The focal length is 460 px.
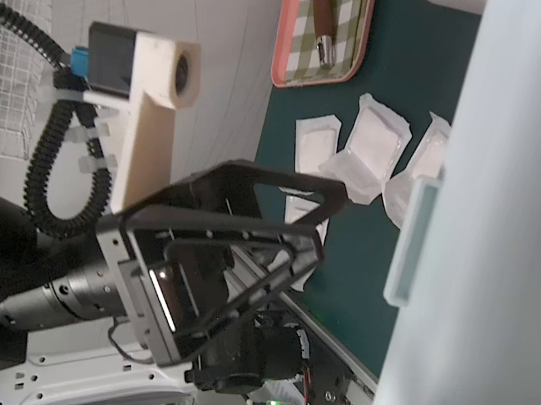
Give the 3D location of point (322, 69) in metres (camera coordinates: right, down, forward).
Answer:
(0.074, -0.163, 0.623)

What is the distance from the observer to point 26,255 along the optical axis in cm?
25.8

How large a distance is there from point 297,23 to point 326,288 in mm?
361

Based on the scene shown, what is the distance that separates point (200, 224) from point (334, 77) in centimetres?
43.6

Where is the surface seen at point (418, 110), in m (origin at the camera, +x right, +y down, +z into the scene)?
(0.158, -0.089, 0.479)

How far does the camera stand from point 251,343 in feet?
1.646

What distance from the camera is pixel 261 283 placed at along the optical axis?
0.209 meters

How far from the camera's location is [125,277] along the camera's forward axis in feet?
0.718

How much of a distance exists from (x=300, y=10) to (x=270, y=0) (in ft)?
0.292

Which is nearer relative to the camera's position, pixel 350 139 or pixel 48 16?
pixel 350 139

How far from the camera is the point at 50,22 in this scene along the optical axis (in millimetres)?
645

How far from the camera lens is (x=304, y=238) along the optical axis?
8.15 inches

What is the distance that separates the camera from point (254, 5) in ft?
2.414

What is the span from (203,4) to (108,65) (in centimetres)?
52.2

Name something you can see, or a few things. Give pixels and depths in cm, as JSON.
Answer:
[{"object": "gauze", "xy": [373, 151], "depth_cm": 52.6}]

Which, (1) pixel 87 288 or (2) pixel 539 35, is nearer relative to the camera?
(2) pixel 539 35

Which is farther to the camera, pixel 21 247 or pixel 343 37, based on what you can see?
pixel 343 37

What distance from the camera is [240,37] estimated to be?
2.434 ft
